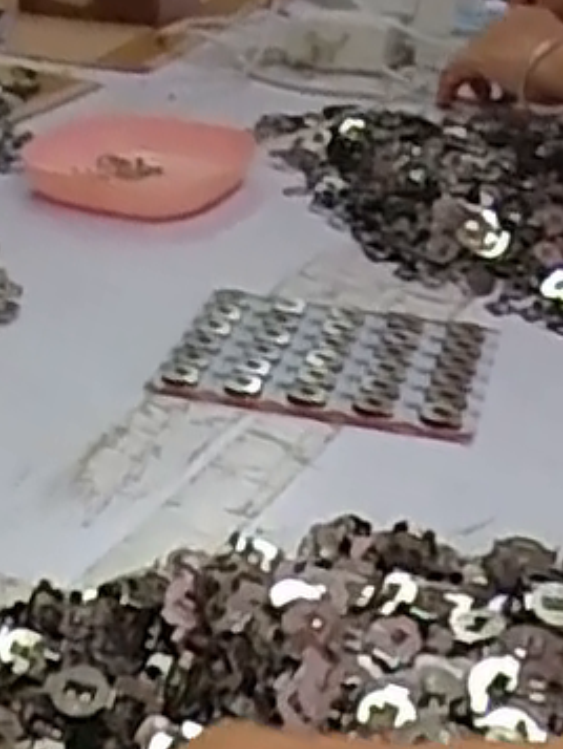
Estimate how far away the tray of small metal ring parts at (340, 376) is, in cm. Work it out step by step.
Endpoints: (177, 340), (483, 387)
True size ~ 15.0 cm
Size in the image = sqrt((483 - 177)**2 + (387 - 340)**2) = 310 px
Focal length ~ 1320 px
Depth = focal length * true size / size in the image = 1320 * 15.0 / 310 = 63.9 cm
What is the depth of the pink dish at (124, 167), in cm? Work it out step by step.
Endpoints: (22, 159), (247, 175)
True size ~ 14.9 cm
Size in the image = sqrt((247 - 22)**2 + (175 - 159)**2) = 226 px
Depth = focal length * true size / size in the image = 1320 * 14.9 / 226 = 87.0 cm
